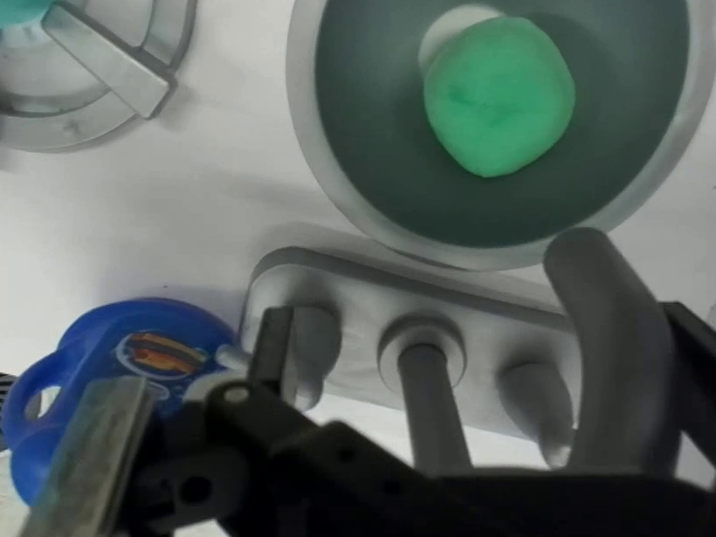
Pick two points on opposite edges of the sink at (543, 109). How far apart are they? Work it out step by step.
Physical size ≈ 16.1 cm
Endpoints: (291, 109), (704, 109)
Size in the image = 704 − 291 = 413 px
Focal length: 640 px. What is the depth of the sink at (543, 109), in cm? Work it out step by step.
Depth = focal length × physical size ÷ size in the image = 640 × 16.1 ÷ 413 = 24.9 cm
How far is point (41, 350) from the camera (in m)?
0.30
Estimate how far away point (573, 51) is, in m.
0.25
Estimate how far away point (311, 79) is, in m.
0.25
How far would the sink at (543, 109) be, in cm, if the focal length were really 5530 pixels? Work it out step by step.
Depth = focal length × physical size ÷ size in the image = 5530 × 16.1 ÷ 413 = 215.6 cm
